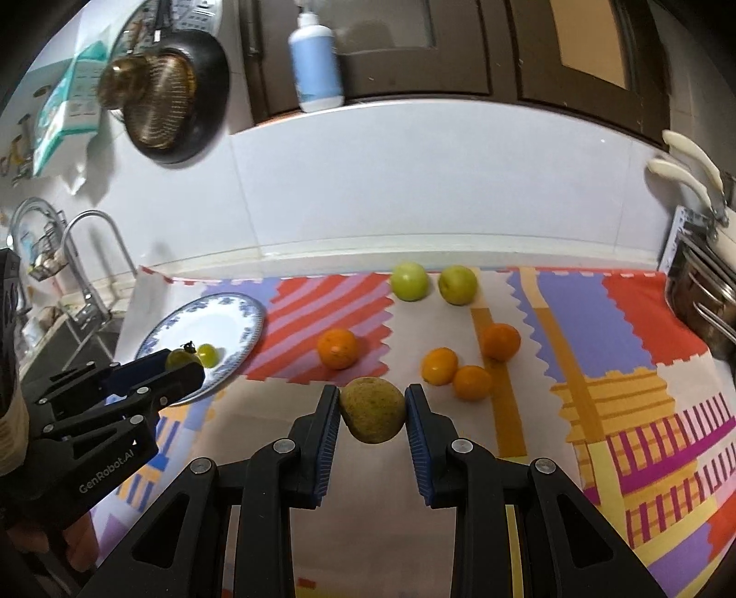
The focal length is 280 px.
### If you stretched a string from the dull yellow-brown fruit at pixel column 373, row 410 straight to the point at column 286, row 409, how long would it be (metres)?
Around 0.175 metres.

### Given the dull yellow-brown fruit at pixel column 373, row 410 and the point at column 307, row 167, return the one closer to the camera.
The dull yellow-brown fruit at pixel column 373, row 410.

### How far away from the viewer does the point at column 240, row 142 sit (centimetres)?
Around 30.9 centimetres.

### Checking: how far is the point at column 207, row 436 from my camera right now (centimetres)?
Around 22.9 centimetres.

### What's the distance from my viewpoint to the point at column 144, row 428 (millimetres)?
Around 83 millimetres.

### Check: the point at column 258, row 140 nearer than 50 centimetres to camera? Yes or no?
Yes.

